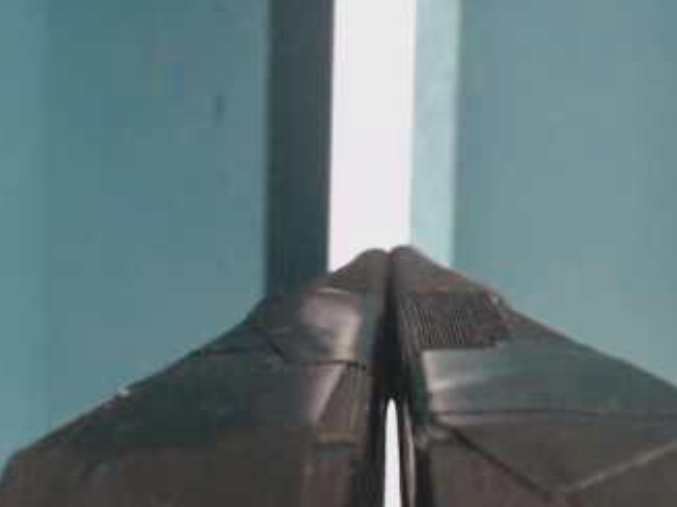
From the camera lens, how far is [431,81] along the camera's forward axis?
0.983ft

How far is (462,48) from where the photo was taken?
0.300m

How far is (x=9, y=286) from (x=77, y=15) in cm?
6.4

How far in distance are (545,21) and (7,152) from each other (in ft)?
0.415

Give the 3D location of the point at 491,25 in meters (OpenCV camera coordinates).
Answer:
(0.035, -0.052, 0.300)

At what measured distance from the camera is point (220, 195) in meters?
0.303

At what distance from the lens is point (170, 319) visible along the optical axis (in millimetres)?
305

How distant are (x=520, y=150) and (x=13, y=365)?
0.416ft

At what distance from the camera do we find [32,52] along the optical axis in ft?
0.985

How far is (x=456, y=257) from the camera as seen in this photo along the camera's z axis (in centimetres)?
30.4

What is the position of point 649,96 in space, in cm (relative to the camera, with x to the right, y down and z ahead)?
(7.2, -3.6, 30.1)

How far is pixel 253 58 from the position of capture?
11.80 inches

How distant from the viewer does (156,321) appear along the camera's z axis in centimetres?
30.5

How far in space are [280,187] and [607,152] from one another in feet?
0.249

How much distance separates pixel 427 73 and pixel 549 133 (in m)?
0.032

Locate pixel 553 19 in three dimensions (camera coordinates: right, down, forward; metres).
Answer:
(0.049, -0.054, 0.300)

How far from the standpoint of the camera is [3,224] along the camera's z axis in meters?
0.304
